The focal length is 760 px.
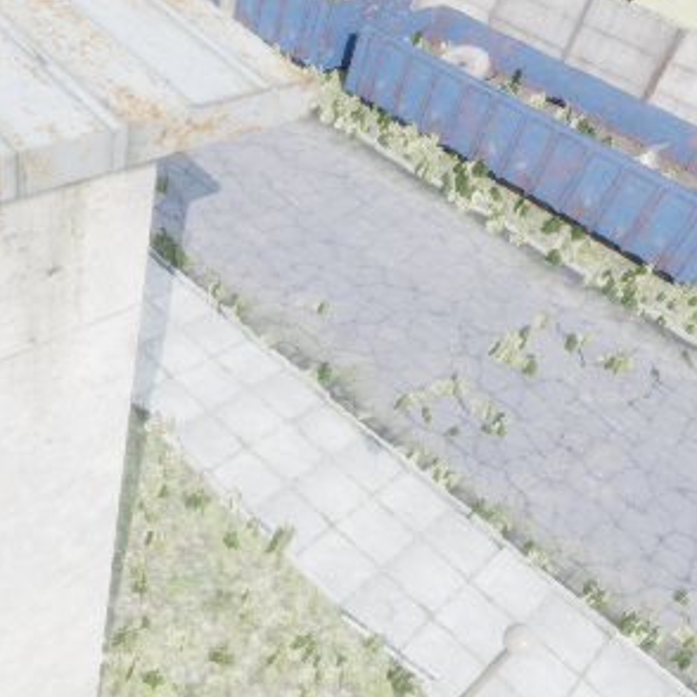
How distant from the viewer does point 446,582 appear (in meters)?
11.8

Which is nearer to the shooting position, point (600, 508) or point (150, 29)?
point (150, 29)

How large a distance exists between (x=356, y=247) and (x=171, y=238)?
4645 millimetres

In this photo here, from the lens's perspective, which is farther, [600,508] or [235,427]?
[600,508]

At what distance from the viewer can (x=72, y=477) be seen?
4.94 meters

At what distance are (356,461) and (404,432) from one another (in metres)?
1.29

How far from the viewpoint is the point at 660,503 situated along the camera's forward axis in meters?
14.6

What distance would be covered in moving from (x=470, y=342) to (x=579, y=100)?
11867mm

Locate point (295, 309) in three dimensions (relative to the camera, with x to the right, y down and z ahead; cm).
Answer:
(-119, -78, 1590)

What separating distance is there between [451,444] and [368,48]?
1442 centimetres

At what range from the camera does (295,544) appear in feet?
37.8

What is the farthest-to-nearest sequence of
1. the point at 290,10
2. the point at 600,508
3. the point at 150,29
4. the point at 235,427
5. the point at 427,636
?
the point at 290,10 > the point at 600,508 > the point at 235,427 > the point at 427,636 > the point at 150,29

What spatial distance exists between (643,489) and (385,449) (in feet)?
16.2

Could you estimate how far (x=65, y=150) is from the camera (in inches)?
112

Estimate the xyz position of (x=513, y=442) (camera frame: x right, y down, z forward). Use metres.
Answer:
(2.98, 1.80, 14.71)

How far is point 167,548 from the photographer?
10767 millimetres

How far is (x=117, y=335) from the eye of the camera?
14.5 feet

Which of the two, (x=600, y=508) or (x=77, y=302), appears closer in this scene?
(x=77, y=302)

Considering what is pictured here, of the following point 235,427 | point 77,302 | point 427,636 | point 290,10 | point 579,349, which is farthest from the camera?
point 290,10

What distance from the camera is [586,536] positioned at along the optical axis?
13.4 m

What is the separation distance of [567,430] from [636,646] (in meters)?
4.46

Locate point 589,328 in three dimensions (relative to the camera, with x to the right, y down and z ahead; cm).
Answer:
(534, -39, 1838)

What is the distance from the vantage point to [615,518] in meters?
14.0
